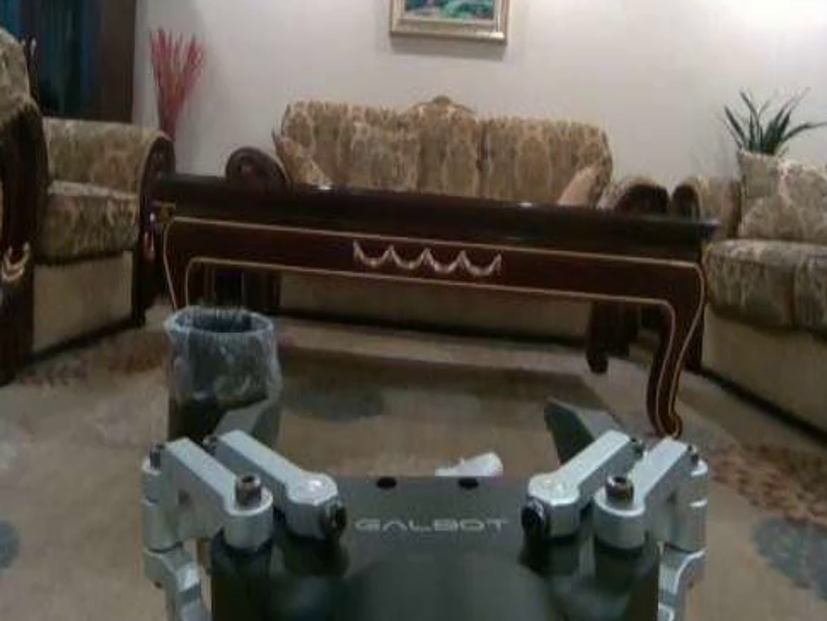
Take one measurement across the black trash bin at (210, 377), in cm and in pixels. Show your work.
Real size ≈ 22.0 cm
Edges: (169, 377), (280, 377)
Size in pixels = 280 − 169 = 111 px
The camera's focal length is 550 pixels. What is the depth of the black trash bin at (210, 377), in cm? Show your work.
Depth = focal length × real size ÷ size in pixels = 550 × 22.0 ÷ 111 = 109.0 cm
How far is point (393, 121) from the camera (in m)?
3.433
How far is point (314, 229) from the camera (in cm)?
170.2
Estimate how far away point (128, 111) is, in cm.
377.8
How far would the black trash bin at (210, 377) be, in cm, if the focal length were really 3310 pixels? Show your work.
Depth = focal length × real size ÷ size in pixels = 3310 × 22.0 ÷ 111 = 656.0 cm
